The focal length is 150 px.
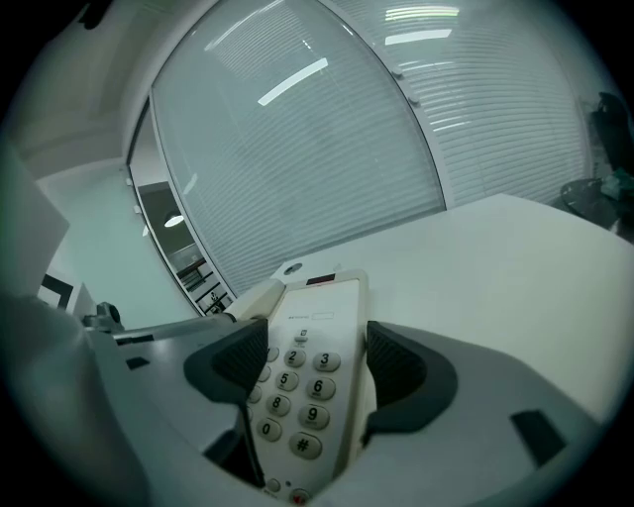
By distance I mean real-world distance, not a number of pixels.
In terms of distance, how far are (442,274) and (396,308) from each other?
93mm

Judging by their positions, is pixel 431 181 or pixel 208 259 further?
pixel 208 259

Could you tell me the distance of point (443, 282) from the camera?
0.583 ft

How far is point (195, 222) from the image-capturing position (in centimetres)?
64.5

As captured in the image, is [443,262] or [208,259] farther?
[208,259]

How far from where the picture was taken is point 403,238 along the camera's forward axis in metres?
0.332

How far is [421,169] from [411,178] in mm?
39

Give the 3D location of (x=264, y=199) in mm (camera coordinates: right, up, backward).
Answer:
(-194, 186, -511)

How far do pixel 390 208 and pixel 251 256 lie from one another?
1.920 ft

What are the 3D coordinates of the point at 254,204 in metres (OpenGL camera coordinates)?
(-0.241, 0.176, -0.530)

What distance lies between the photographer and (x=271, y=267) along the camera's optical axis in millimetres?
632

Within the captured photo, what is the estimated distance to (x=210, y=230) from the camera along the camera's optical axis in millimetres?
640

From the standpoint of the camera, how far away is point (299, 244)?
550mm

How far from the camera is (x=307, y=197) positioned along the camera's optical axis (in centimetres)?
46.8

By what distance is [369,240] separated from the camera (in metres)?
0.406

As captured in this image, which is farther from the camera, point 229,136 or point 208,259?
point 208,259

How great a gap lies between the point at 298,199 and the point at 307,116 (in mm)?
263
